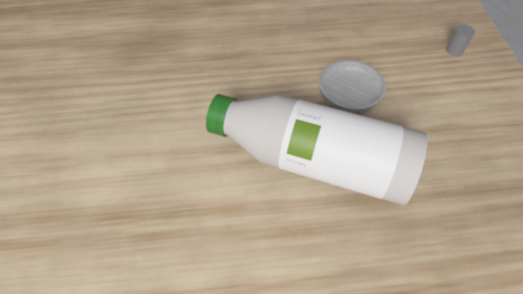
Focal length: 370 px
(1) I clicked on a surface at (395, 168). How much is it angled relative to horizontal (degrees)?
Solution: 41
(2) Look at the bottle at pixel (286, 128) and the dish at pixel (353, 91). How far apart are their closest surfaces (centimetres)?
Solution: 2.6
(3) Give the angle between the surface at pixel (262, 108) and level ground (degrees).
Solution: 24
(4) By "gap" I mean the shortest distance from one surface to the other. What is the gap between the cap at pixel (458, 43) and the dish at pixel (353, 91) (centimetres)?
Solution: 7.9
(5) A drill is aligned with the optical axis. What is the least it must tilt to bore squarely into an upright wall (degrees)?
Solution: 57
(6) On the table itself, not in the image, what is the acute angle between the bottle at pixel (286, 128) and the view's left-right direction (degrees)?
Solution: 19
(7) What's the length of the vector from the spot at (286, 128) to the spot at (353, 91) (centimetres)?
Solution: 10.5
